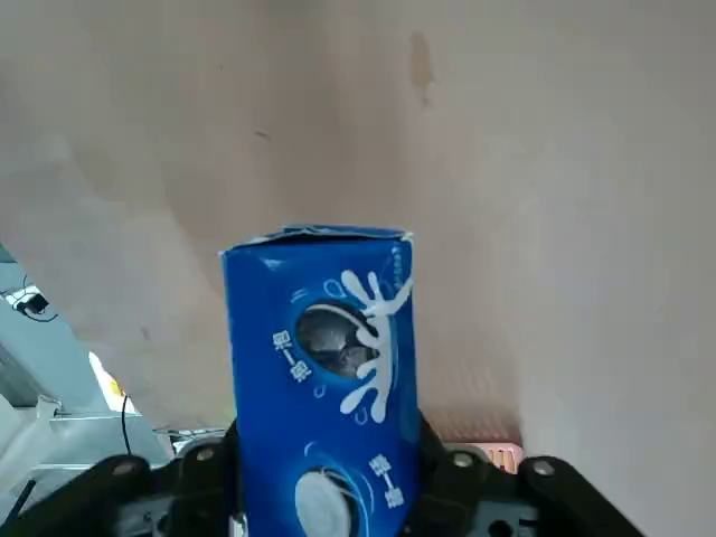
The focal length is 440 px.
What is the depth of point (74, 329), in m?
0.809
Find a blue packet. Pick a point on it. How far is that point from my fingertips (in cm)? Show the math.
Where the fingertips would meet: pixel (336, 415), depth ~ 15.6 cm
Blue packet: pixel (319, 301), depth ~ 10.0 cm
Ahead = object depth - fingertip depth = 10.0 - 15.6 = -5.6 cm
Right of the fingertips ~ -0.1 cm
Down from the fingertips ~ -4.4 cm
Distance = sqrt(ahead**2 + right**2 + down**2) = sqrt((-5.6)**2 + (-0.1)**2 + (-4.4)**2) = 7.1 cm
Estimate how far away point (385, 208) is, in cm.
56.4
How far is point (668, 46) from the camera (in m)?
0.415
